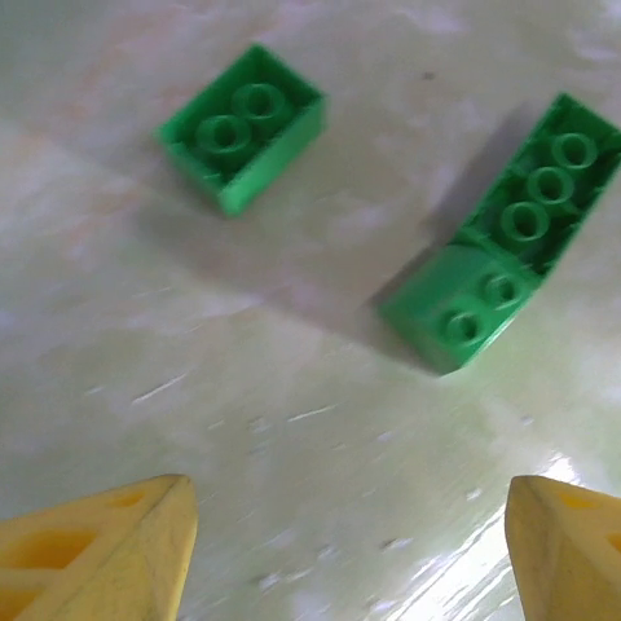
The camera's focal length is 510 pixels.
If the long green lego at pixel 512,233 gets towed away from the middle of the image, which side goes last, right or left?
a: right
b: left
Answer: b
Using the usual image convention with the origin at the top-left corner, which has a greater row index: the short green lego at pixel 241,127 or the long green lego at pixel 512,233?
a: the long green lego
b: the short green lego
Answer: a
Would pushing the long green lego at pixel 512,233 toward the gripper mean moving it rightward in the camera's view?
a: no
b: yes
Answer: a
